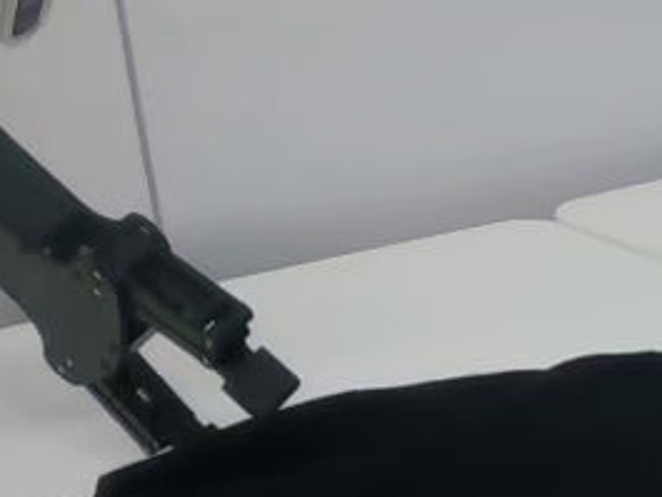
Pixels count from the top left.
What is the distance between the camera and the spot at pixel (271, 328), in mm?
About 723 mm.
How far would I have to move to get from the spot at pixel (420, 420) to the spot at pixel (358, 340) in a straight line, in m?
About 0.129 m.
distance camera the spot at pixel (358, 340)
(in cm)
About 69.2 cm.
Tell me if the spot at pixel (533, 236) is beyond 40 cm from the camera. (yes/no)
Yes.
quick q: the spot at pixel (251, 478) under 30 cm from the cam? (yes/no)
No.
